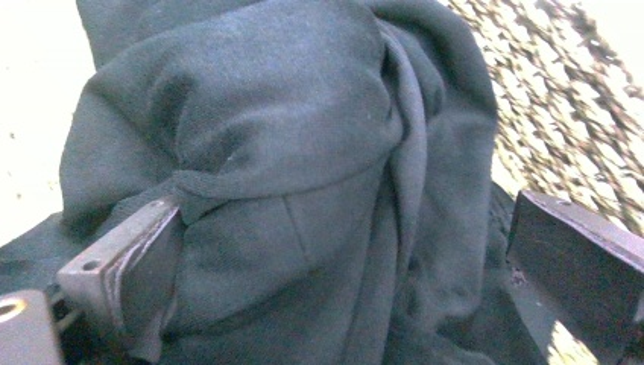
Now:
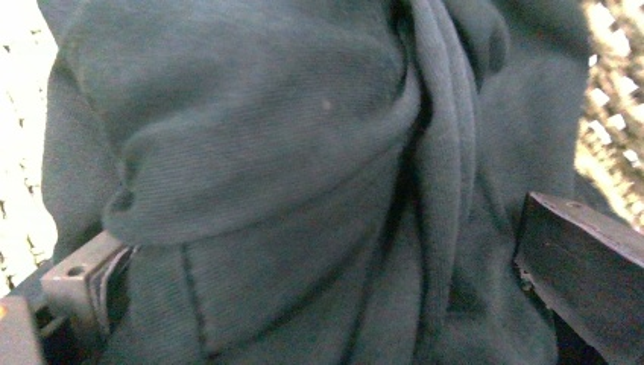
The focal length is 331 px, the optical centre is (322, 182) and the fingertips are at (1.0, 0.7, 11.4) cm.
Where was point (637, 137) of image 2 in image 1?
[539, 163]
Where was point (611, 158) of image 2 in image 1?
[525, 179]
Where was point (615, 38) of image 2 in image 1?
[520, 93]
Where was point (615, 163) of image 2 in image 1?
[528, 183]
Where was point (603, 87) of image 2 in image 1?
[515, 125]
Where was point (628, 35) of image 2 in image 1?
[527, 91]
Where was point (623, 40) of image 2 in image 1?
[524, 95]
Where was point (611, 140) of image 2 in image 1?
[523, 165]
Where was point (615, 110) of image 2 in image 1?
[524, 143]
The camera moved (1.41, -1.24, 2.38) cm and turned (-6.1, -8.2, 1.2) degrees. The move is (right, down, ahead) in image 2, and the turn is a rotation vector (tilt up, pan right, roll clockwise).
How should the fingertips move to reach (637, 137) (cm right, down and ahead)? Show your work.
Same point in image 1: (539, 163)
Lens distortion: small
Without the rotation = (539, 163) rotated by (6.1, 8.2, -1.2) degrees = (617, 117)
Disparity in x = 617 − 637 = -20 px
Pixels from centre = 617 − 322 = 295 px
Depth = (focal length × move right − pixels from centre × move ahead) / disparity = (331 × 1.41 − 295 × 2.38) / (-20) = (466.71 − 702.1) / (-20) = -235.39 / (-20) = 11.8 cm
Right of the camera = (x − centre x) × depth / focal length = (637 − 322) × 11.8 / 331 = 11.2 cm
Down from the camera = (y − centre y) × depth / focal length = (137 − 182) × 11.8 / 331 = -1.6 cm
From the fingertips = (right, down, depth) − fingertips = (11.2, -1.6, 11.8) − (1.0, 0.7, 11.4) = (10.2, -2.3, 0.4) cm
Would closing now pinch that exact spot? no
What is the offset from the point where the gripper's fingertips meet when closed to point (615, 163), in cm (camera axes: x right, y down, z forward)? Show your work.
Same point in image 1: (528, 183)
Lens distortion: small
Without the rotation = (528, 183) rotated by (6.1, 8.2, -1.2) degrees = (602, 140)
Disparity in y = 140 − 163 = -23 px
Pixels from centre = 140 − 182 = -42 px
Depth = (focal length × move down − pixels from centre × move ahead) / disparity = (331 × (-1.24) − (-42) × 2.38) / (-23) = (-410.44 − (-99.96)) / (-23) = -310.48 / (-23) = 13.5 cm
Right of the camera ≈ 12.1 cm
Down from the camera ≈ -0.8 cm
From the fingertips = (right, down, depth) − fingertips = (12.1, -0.8, 13.5) − (1.0, 0.7, 11.4) = (11.1, -1.5, 2.1) cm
Would closing now pinch that exact spot? no
